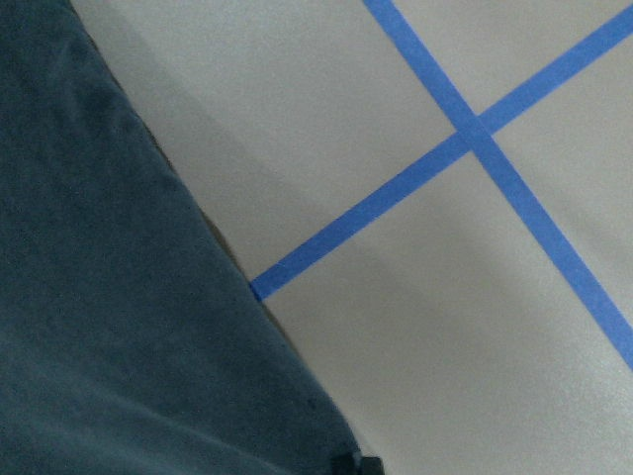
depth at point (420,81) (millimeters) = 198
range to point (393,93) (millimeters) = 199
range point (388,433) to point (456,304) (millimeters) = 64
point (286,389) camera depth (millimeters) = 183
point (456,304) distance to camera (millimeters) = 197
